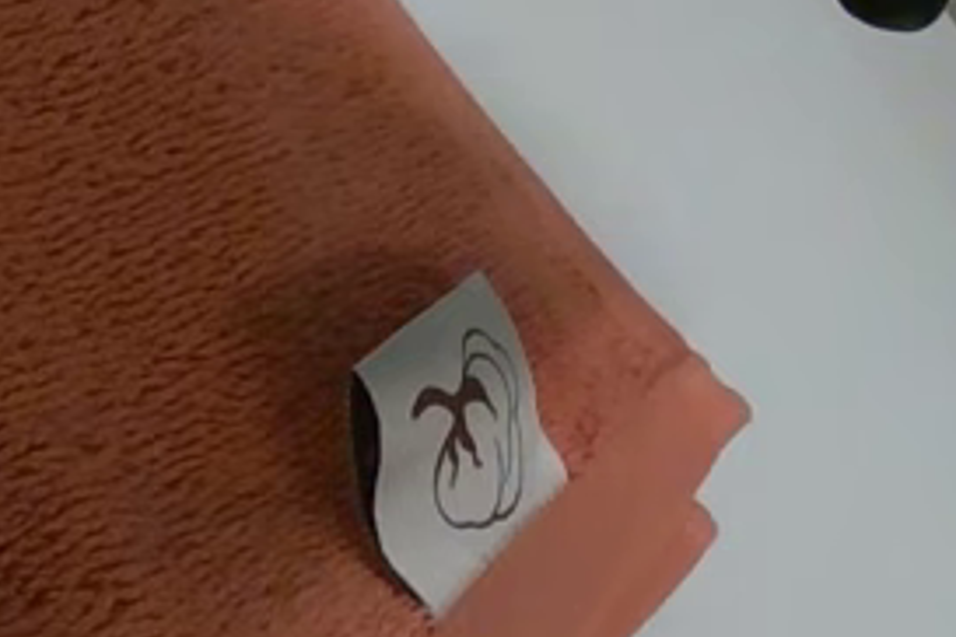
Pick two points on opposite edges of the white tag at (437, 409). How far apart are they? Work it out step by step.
Real span ~ 3.2 cm
Edge pixels: (409, 324), (488, 560)
Span in pixels = sqrt((488 - 409)**2 + (560 - 324)**2) = 249 px
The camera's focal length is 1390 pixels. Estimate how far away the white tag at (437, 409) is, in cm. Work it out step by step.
Depth = focal length * real span / span in pixels = 1390 * 3.2 / 249 = 17.9 cm
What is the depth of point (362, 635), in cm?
15.9
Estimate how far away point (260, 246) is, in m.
0.179
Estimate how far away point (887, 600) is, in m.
0.285
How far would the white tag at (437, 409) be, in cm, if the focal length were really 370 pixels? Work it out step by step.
Depth = focal length * real span / span in pixels = 370 * 3.2 / 249 = 4.8 cm
